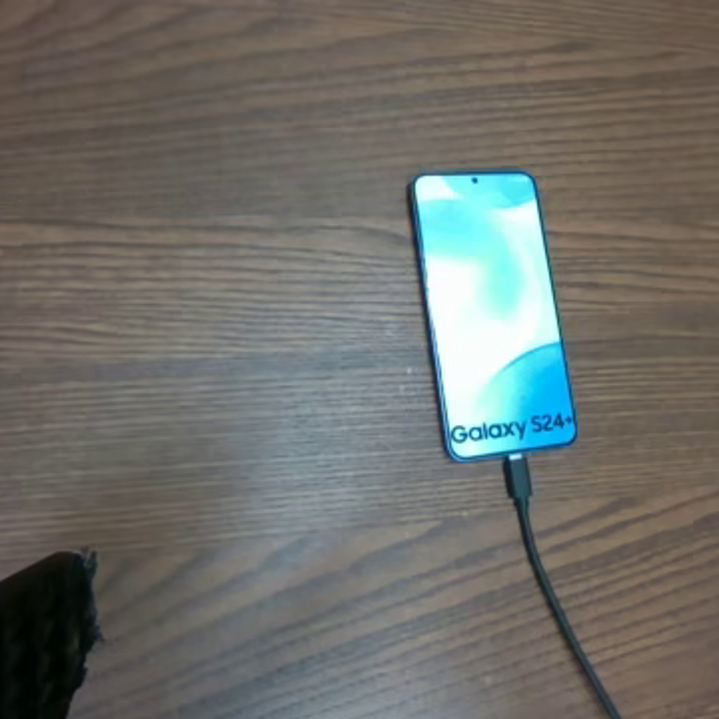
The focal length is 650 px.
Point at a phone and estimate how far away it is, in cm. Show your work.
Location: (506, 392)
Edge pixels: (471, 173), (514, 451)
Size in pixels = √((514 - 471)² + (451 - 173)²) = 281 px
True size ≈ 15.7 cm
Depth = focal length · true size / size in pixels = 650 · 15.7 / 281 = 36.3 cm
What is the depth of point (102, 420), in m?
0.30
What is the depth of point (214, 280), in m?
0.33
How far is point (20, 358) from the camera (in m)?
0.30
